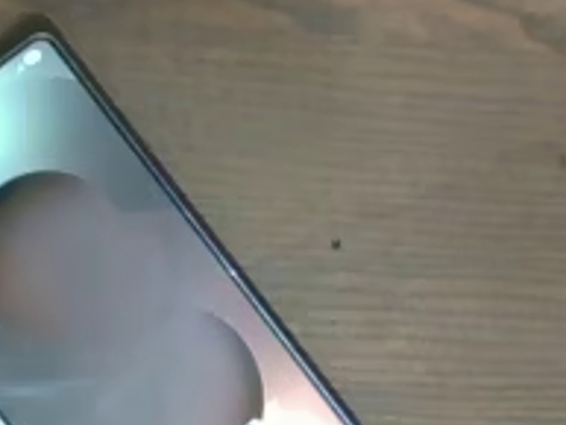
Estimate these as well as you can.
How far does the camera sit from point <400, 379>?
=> 31.1 centimeters
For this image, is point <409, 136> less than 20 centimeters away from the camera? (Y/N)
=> N
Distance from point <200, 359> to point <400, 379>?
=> 6.5 centimeters
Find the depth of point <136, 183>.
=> 27.7 centimeters
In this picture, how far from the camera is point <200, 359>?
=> 28.7 centimeters
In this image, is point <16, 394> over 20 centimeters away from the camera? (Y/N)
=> Y
